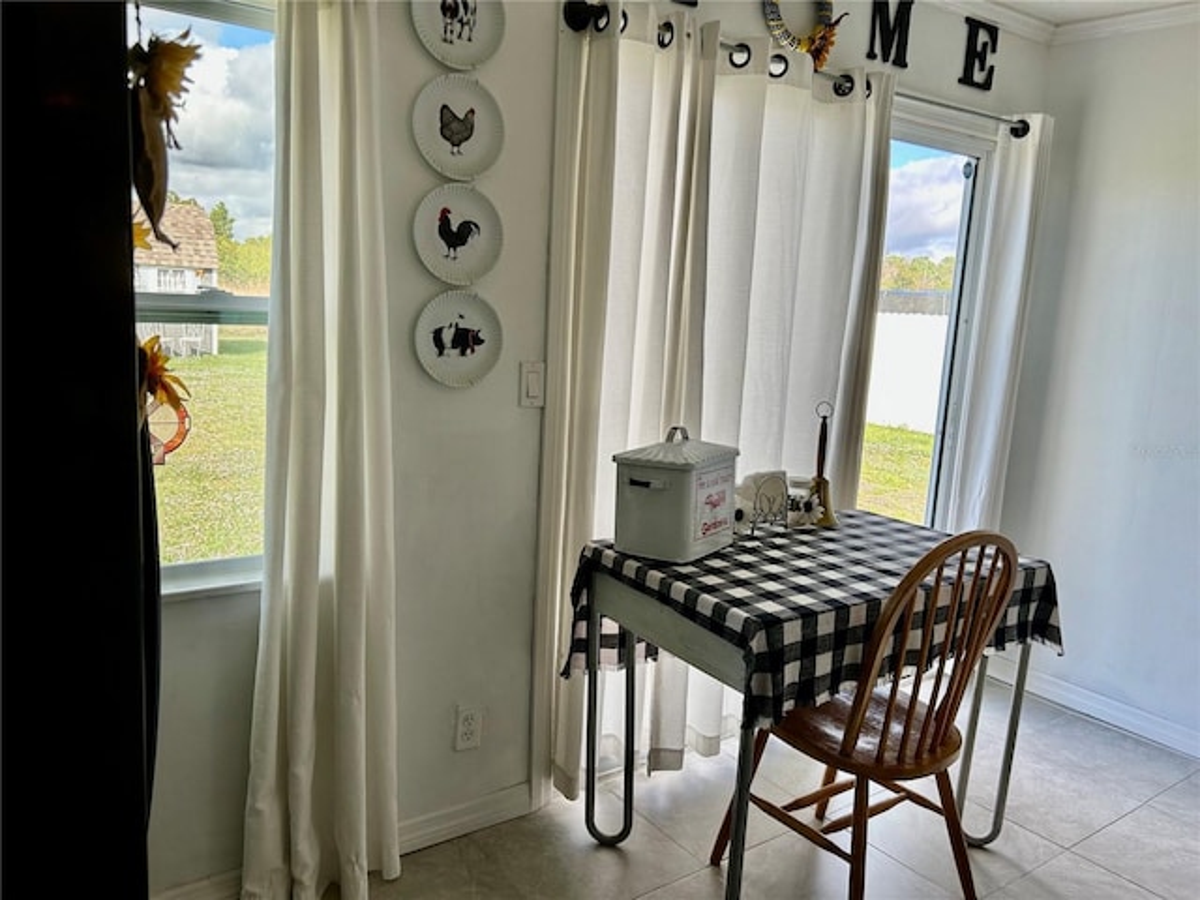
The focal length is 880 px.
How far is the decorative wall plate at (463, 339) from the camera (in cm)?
207.2
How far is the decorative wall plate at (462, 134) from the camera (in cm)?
199.3
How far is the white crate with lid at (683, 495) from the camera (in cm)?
196.7
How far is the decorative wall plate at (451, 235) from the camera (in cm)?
202.9
